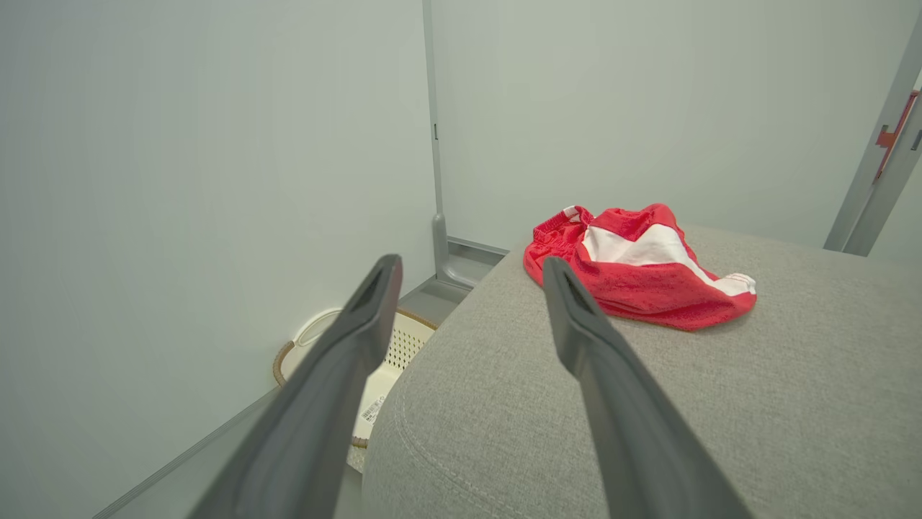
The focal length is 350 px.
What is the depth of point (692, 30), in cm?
64.9
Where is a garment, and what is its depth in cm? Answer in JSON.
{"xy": [625, 251], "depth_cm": 33.4}
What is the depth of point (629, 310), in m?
0.322
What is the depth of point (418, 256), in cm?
86.7
